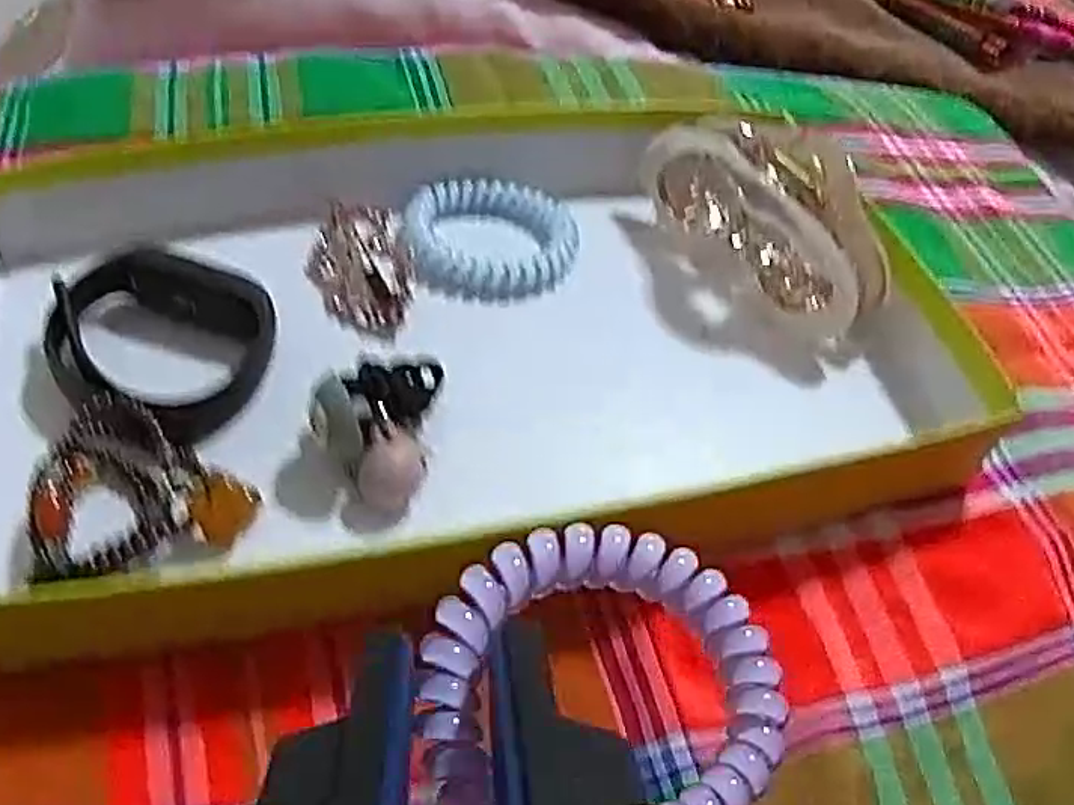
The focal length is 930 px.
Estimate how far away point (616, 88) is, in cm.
36.9
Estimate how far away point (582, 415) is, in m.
0.247
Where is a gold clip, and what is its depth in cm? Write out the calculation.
Location: (363, 267)
Edge pixels: (304, 269), (413, 274)
Span in pixels = √((413 − 304)² + (274 − 269)²) = 109 px
Real span ≈ 3.3 cm
Distance = focal length × real span / span in pixels = 930 × 3.3 / 109 = 28.2 cm
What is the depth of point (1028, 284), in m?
0.316
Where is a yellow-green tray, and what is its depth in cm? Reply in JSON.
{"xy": [360, 590], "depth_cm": 19.1}
